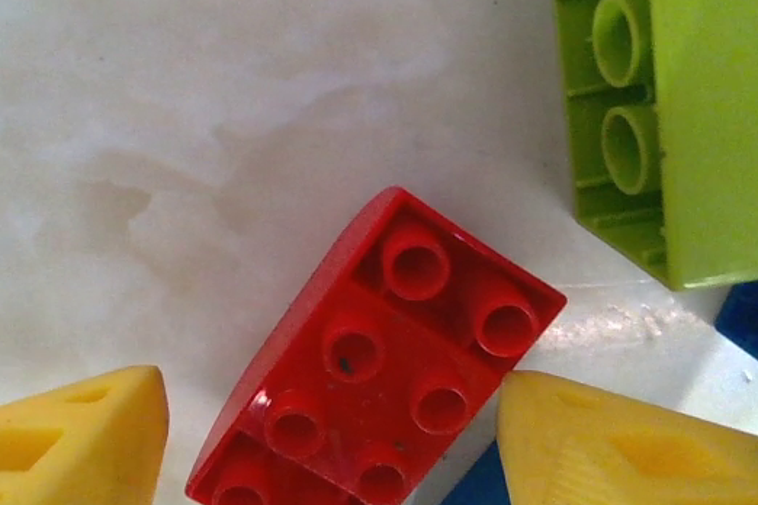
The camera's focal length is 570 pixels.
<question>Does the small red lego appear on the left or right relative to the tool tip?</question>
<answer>right</answer>
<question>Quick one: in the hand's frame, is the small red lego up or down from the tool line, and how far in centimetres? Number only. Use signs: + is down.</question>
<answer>-1.9</answer>
